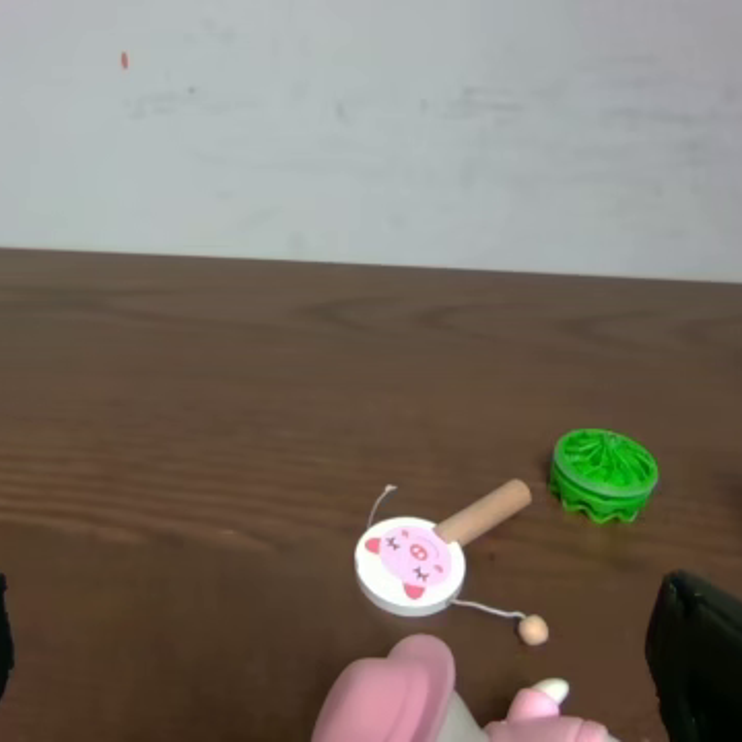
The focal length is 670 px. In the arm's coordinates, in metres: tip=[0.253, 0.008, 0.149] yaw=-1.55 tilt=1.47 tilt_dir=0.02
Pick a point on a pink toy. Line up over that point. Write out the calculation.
Pink toy: pixel (390, 703)
Going straight down, the gripper lands: below the picture
Gap right in the picture ≈ 0.025 m
Gap up in the picture ≈ 0.055 m
Picture right, in the arm's axes = (cos(yaw), sin(yaw)) = (cos(-1.55), sin(-1.55)) = (0.021, -1.000)
Picture up, in the arm's axes = (-sin(yaw), cos(yaw)) = (1.000, 0.021)
Move = gap right × picture right + gap up × picture up = 0.025 × (0.021, -1.000) + 0.055 × (1.000, 0.021) = (0.056, -0.024) m
Goal = tip + move = (0.253, 0.008) + (0.056, -0.024) = (0.309, -0.016) m
Distance to move = √(0.056² + (-0.024)²) = 0.061 m
Already lined up (within 0.02 m)? 0.061 ≥ 0.02, so no
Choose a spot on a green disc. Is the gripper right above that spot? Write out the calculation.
Green disc: pixel (606, 470)
Going straight down, the gripper lands: below the picture
Gap right in the picture ≈ 0.150 m
Gap up in the picture ≈ 0.202 m
Picture right, in the arm's axes = (cos(yaw), sin(yaw)) = (cos(-1.55), sin(-1.55)) = (0.021, -1.000)
Picture up, in the arm's axes = (-sin(yaw), cos(yaw)) = (1.000, 0.021)
Move = gap right × picture right + gap up × picture up = 0.150 × (0.021, -1.000) + 0.202 × (1.000, 0.021) = (0.205, -0.146) m
Goal = tip + move = (0.253, 0.008) + (0.205, -0.146) = (0.458, -0.138) m
Distance to move = √(0.205² + (-0.146)²) = 0.252 m
Lined up (within 0.02 m)? 0.252 ≥ 0.02, so no
